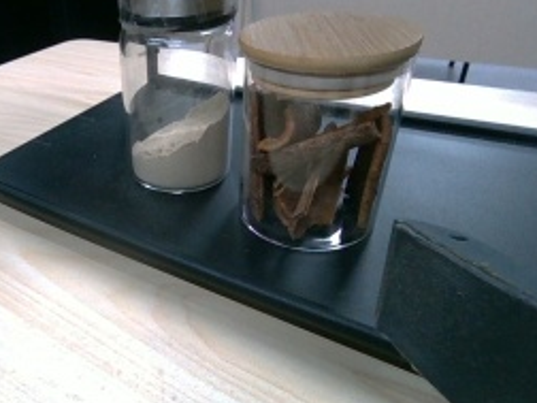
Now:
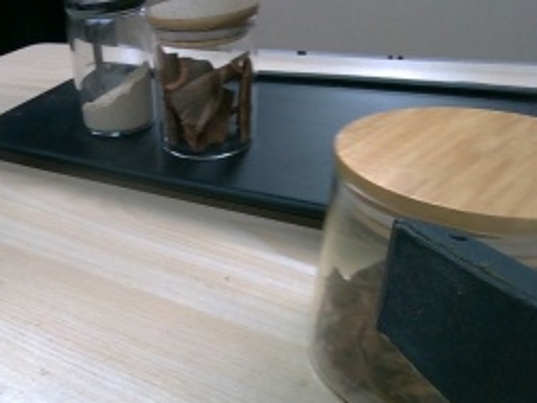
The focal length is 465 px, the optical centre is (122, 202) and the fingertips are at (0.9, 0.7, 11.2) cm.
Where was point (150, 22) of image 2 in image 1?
[243, 50]
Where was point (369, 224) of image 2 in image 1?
out of view
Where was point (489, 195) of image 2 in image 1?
out of view
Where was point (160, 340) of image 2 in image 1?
out of view
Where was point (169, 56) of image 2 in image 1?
[268, 103]
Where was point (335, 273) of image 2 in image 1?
out of view
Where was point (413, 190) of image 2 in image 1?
out of view
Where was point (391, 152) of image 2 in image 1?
out of view
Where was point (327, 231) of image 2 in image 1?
out of view
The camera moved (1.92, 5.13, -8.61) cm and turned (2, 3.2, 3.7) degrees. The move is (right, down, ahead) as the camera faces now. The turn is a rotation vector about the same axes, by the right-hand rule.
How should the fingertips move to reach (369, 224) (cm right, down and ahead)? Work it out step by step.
In image 1: out of view, so can't triangulate
Depth by eye: about 12.2 cm
Right of the camera = (x - centre x) * depth / focal length = (369 - 122) * 12.2 / 465 = 6.5 cm
Down from the camera = (y - centre y) * depth / focal length = (224 - 202) * 12.2 / 465 = 0.6 cm
From the fingertips = (right, down, depth) - fingertips = (6.5, 0.6, 12.2) - (0.9, 0.7, 11.2) = (5.6, -0.1, 1.0) cm
Between the fingers? no
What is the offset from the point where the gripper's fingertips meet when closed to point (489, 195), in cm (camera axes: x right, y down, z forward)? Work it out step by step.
In image 1: out of view, so can't triangulate
Depth by eye: about 10.5 cm
Right of the camera = (x - centre x) * depth / focal length = (489 - 122) * 10.5 / 465 = 8.3 cm
Down from the camera = (y - centre y) * depth / focal length = (195 - 202) * 10.5 / 465 = -0.2 cm
From the fingertips = (right, down, depth) - fingertips = (8.3, -0.2, 10.5) - (0.9, 0.7, 11.2) = (7.4, -0.9, -0.7) cm
Between the fingers? no
